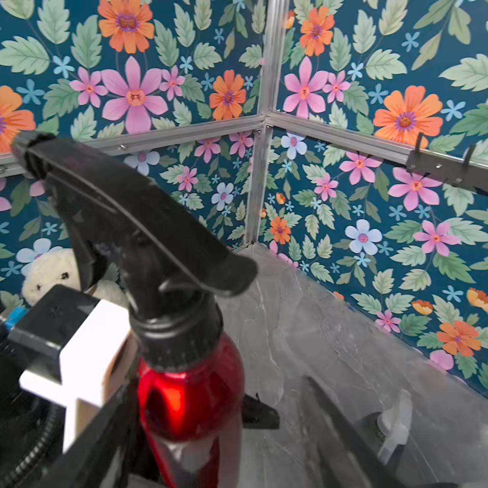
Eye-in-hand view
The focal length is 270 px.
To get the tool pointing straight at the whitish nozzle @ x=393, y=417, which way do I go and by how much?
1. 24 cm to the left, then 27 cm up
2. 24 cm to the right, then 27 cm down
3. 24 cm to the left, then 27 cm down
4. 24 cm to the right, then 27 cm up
2
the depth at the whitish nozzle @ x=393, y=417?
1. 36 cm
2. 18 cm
1
